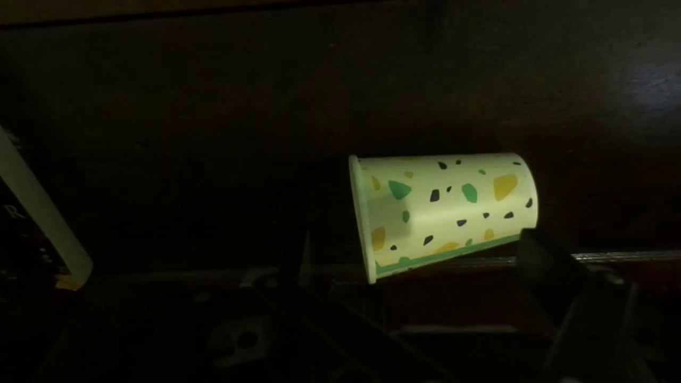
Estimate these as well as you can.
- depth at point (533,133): 27.1 cm
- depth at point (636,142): 27.4 cm
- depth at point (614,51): 23.5 cm
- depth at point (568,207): 31.3 cm
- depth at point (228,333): 11.2 cm
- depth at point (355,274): 35.6 cm
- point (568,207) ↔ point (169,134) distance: 31.0 cm
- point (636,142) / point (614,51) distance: 7.6 cm
